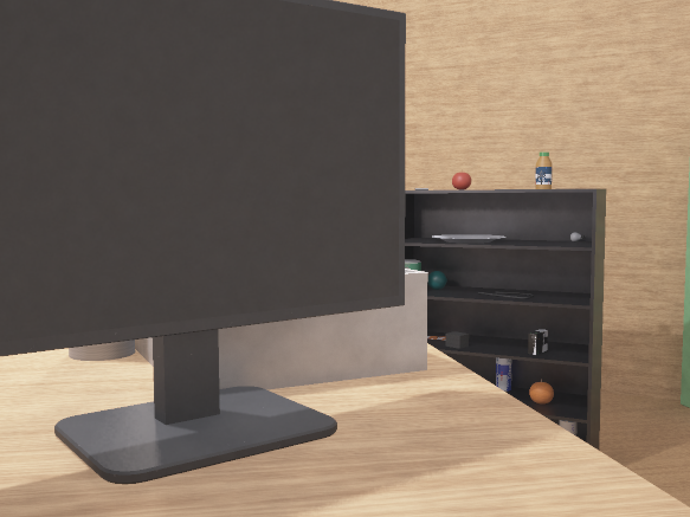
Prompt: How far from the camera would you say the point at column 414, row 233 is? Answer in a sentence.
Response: It's about 2.735 metres away.

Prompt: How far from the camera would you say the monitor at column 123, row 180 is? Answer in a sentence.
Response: It's about 0.600 metres away.

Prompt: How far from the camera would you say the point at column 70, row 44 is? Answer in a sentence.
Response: It's about 0.566 metres away.

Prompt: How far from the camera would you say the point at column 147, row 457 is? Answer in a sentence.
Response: It's about 0.570 metres away.

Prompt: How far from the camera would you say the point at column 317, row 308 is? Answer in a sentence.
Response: It's about 0.733 metres away.

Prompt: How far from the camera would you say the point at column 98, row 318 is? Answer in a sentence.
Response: It's about 0.595 metres away.

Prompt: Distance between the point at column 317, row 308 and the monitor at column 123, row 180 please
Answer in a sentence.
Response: That's roughly 0.236 metres.

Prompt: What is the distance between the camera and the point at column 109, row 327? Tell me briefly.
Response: Roughly 0.601 metres from the viewpoint.

